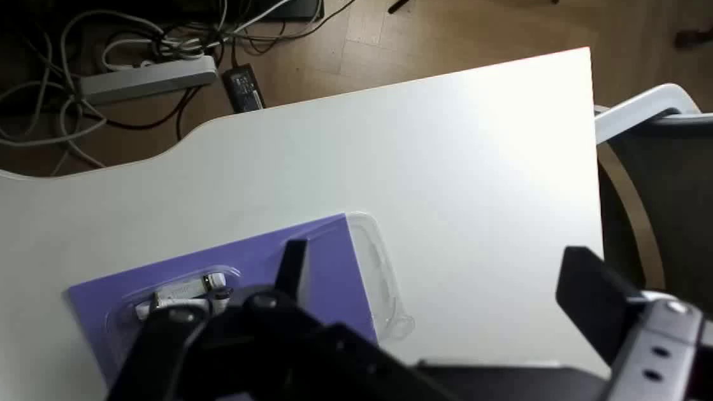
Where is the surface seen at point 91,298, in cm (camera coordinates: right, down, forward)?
(-30.1, 11.2, 52.4)

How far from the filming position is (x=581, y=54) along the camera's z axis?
598 millimetres

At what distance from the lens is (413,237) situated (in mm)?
594

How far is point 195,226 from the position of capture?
21.03 inches

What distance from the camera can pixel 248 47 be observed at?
1400mm

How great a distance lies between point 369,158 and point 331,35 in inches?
39.31

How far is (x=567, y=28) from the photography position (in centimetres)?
159.6

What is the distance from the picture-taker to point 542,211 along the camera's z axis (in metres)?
0.626

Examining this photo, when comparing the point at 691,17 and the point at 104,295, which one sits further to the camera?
the point at 691,17

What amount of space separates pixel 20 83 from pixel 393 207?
120.2 cm

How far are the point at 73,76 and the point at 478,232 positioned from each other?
120.8 cm

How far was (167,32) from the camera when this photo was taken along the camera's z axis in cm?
131.2

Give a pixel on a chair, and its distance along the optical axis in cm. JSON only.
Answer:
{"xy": [645, 114], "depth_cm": 69.5}

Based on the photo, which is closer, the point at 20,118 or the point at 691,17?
the point at 20,118

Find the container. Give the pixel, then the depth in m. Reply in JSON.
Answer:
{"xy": [111, 324], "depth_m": 0.534}

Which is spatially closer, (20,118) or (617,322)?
(617,322)

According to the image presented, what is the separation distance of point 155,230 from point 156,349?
47.1cm

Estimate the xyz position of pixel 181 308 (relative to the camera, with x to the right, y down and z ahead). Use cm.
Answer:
(-4.1, 2.5, 10.7)

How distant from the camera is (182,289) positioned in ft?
1.700
